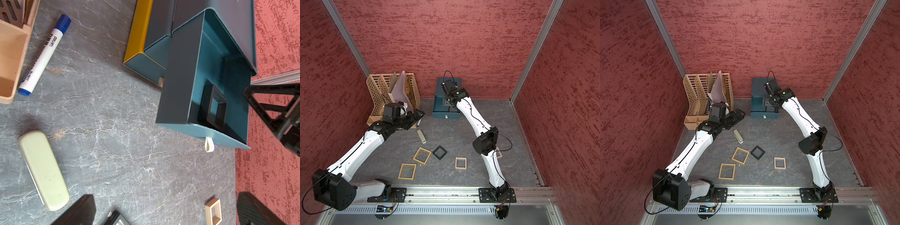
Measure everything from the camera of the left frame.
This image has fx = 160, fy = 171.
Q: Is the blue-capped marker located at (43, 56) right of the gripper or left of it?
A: Left
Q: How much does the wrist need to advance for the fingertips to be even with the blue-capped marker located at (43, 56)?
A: Around 0.191 metres
